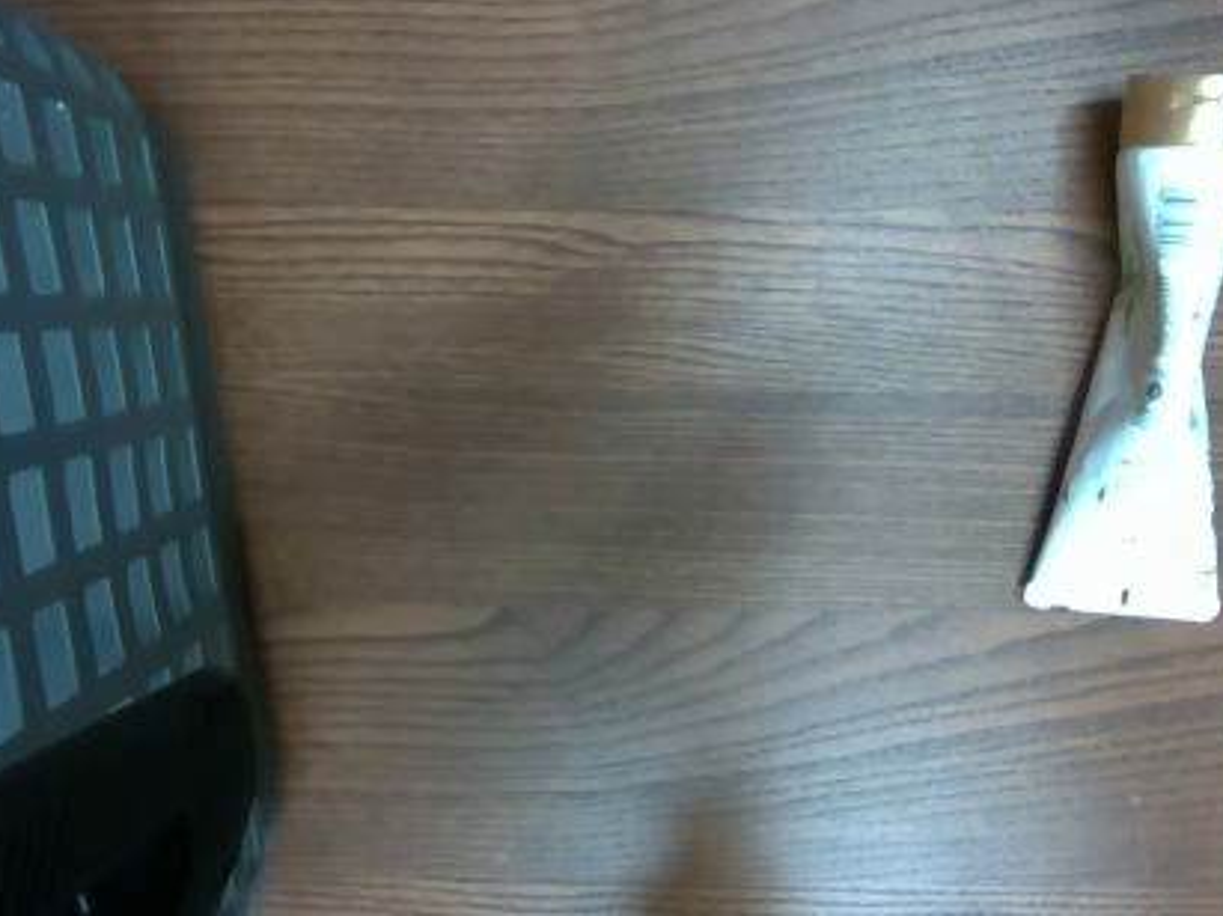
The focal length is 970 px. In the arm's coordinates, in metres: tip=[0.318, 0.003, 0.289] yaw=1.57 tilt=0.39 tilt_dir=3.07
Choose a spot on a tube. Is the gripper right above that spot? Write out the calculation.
Tube: pixel (1129, 554)
Going straight down, the gripper lands at: (723, 420)
Error right in the picture ≈ 0.158 m
Error up in the picture ≈ -0.049 m
Picture right, in the arm's axes = (cos(yaw), sin(yaw)) = (cos(1.57), sin(1.57)) = (0.001, 1.000)
Picture up, in the arm's axes = (-sin(yaw), cos(yaw)) = (-1.000, 0.001)
Move = error right · picture right + error up · picture up = 0.158 · (0.001, 1.000) + (-0.049) · (-1.000, 0.001) = (0.049, 0.158) m
Goal = tip + move = (0.318, 0.003) + (0.049, 0.158) = (0.367, 0.161) m
Length of the move = √(0.049² + 0.158²) = 0.165 m
Lined up (within 0.02 m)? 0.165 ≥ 0.02, so no
